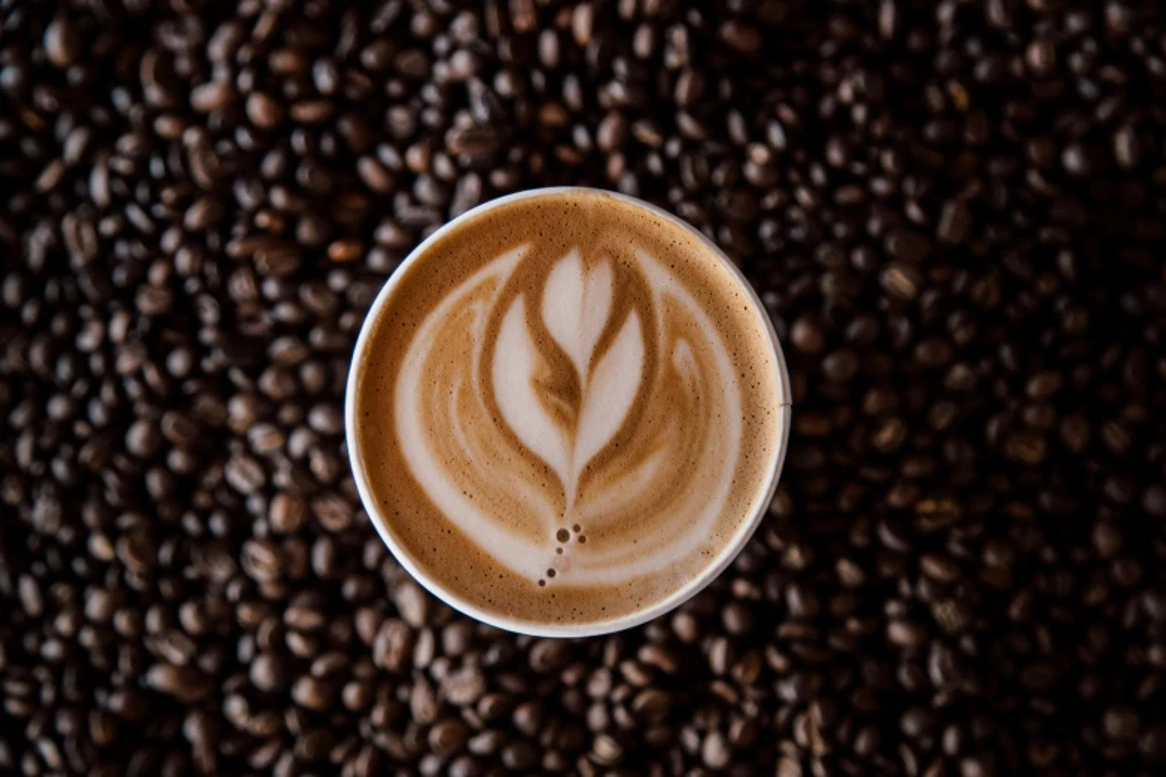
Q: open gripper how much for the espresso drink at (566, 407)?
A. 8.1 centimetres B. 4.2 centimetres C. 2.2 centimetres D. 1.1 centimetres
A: A
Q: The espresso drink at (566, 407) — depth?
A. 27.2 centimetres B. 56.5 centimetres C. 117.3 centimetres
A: A
